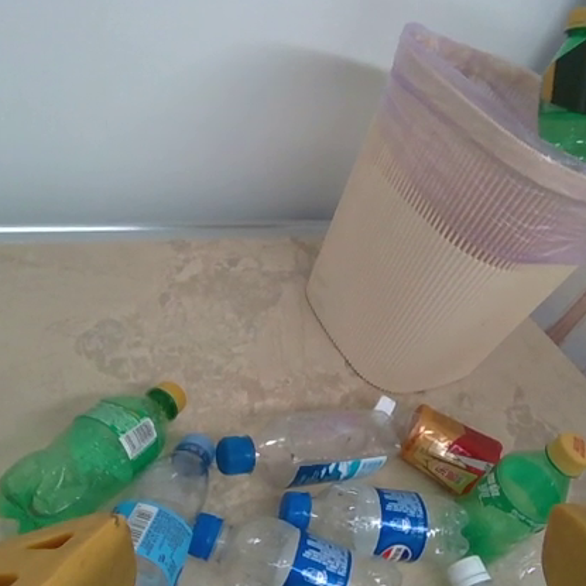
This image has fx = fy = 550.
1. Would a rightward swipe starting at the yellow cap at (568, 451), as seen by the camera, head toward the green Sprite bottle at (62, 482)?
No.
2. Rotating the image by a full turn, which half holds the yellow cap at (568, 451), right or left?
Right.
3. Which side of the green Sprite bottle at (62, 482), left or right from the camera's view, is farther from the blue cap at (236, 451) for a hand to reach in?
Left.
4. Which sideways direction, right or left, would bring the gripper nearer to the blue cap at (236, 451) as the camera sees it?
Left.
